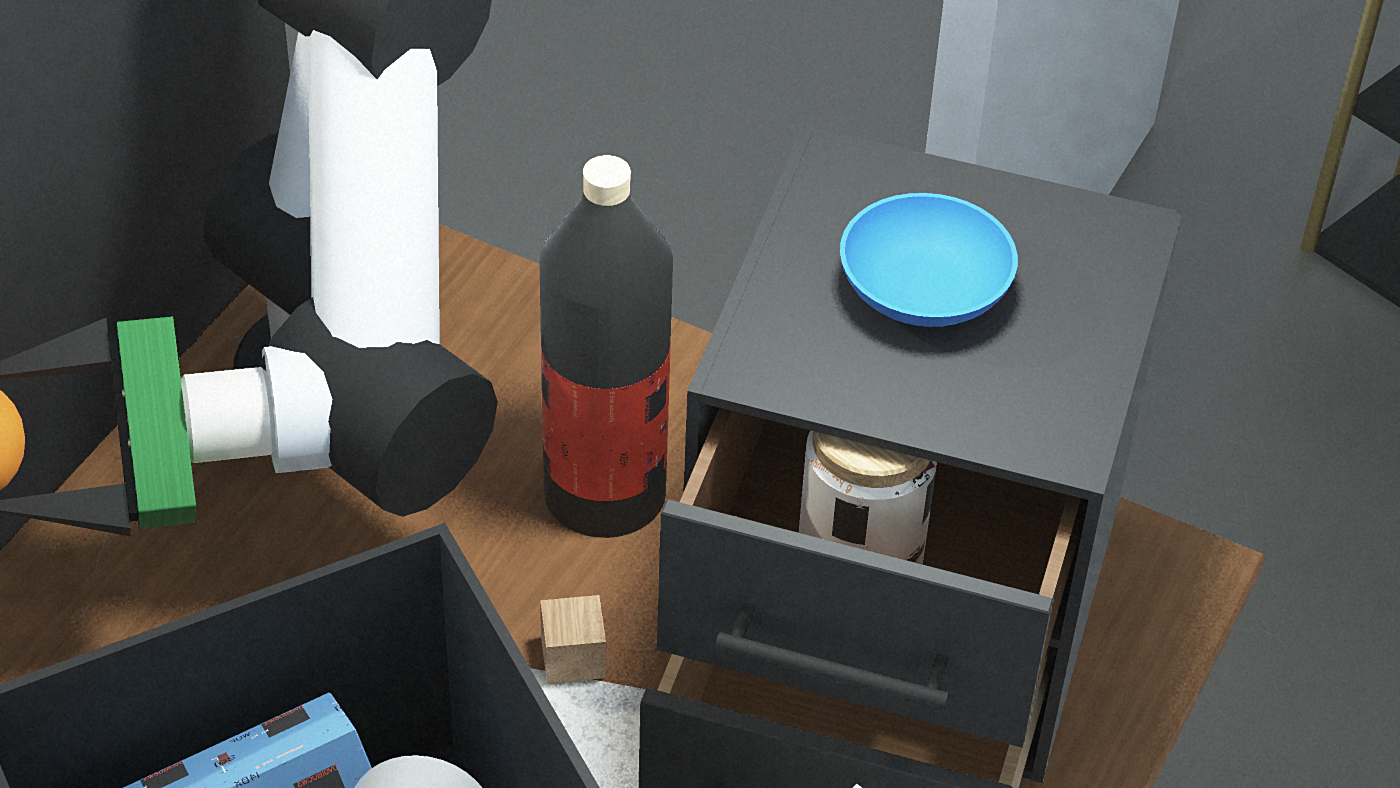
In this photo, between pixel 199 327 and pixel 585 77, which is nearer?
pixel 199 327

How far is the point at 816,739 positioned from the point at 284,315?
52.2cm

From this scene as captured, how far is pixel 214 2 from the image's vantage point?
1978 mm

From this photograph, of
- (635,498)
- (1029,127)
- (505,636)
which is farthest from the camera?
(1029,127)

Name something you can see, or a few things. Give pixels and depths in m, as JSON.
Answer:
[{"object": "bottle", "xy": [605, 359], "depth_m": 1.786}]

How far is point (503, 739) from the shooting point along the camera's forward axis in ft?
5.430

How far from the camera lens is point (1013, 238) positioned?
171.9cm

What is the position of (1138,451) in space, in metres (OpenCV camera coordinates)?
(0.464, 0.061, 2.864)

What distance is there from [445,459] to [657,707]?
0.799 feet

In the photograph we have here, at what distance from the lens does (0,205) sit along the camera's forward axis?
5.986ft

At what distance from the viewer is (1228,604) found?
189.6cm

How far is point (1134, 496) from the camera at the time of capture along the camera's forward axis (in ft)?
9.254

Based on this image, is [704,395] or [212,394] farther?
[212,394]

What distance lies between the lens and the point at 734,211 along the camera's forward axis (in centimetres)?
309.7

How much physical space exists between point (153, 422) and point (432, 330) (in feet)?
0.621

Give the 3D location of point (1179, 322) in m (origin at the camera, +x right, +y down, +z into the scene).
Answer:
(0.531, -0.079, 2.996)

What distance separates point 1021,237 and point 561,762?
1.493 ft

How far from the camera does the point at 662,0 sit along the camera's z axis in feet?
10.997
